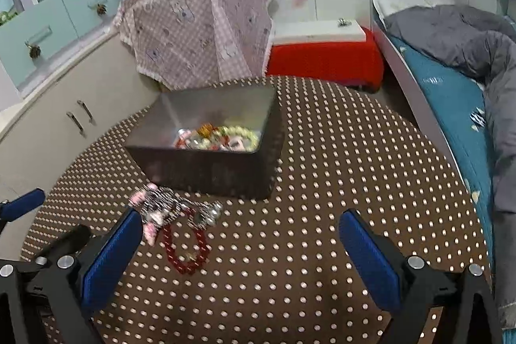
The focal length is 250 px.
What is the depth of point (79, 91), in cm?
76.4
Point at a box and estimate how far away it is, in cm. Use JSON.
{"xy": [217, 172], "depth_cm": 21.1}
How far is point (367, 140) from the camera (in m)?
0.24
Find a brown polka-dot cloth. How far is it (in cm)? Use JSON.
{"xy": [279, 317], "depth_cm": 14.6}
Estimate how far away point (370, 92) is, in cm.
136.5
